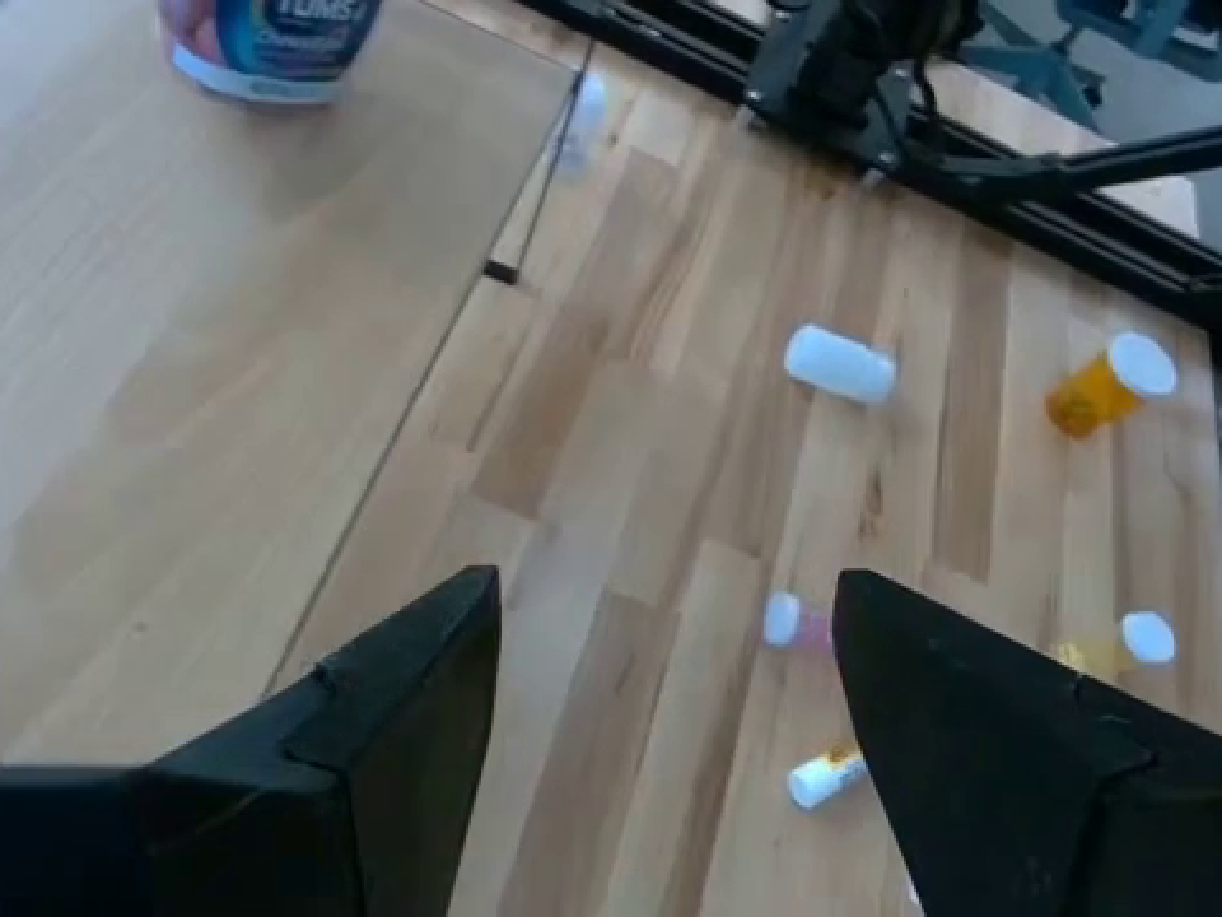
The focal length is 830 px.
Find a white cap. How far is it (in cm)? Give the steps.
Pixel: (1144, 368)
Edges: (1111, 342), (1172, 388)
Apparent size = √((1172 − 1111)² + (388 − 342)²) = 76 px
True size ≈ 4.6 cm
Distance from the camera = focal length × true size / apparent size = 830 × 4.6 / 76 = 50.2 cm
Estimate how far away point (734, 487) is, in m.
0.470
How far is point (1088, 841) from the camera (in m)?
0.060
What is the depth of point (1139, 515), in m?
0.546
